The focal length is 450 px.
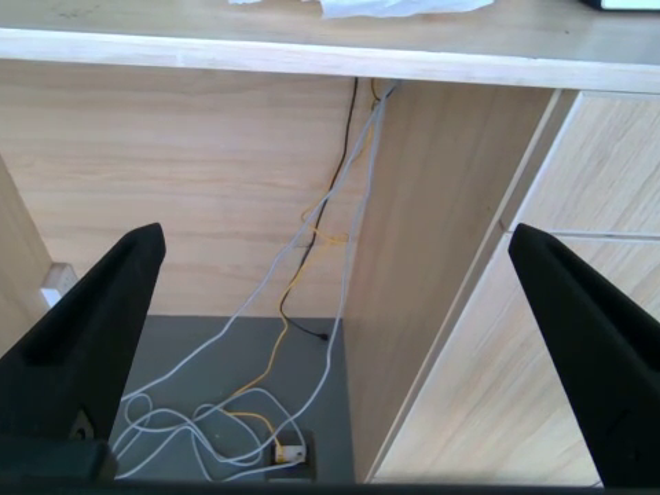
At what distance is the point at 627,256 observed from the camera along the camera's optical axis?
0.398m

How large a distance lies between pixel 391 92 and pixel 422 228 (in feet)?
0.978

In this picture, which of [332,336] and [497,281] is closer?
[497,281]

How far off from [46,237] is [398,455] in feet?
2.953

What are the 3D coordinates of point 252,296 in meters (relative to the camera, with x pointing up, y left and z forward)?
(-0.132, 0.205, 1.213)

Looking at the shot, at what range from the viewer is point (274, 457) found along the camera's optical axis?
1032 mm

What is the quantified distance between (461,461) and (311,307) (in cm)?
59.2

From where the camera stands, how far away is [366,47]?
9.82 inches

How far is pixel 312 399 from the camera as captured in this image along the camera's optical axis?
112.7 cm

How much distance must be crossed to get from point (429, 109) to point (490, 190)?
9.05 inches

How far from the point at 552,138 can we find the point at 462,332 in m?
0.232

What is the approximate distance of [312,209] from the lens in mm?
1006

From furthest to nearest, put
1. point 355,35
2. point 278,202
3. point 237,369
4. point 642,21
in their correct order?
1. point 237,369
2. point 278,202
3. point 642,21
4. point 355,35

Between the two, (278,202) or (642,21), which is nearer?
(642,21)

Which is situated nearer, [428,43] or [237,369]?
[428,43]

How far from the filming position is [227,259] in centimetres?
110.9

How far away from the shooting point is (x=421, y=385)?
571 millimetres

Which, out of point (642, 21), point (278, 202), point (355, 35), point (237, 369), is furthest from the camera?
point (237, 369)

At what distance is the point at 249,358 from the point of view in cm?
118.7

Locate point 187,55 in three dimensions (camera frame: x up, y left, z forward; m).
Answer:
(0.102, 0.076, 0.244)

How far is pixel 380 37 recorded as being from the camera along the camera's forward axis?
0.859ft

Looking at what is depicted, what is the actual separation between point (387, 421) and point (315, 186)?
0.480 m

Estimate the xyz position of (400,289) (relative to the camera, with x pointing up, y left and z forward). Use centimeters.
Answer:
(-6.2, -10.3, 66.9)
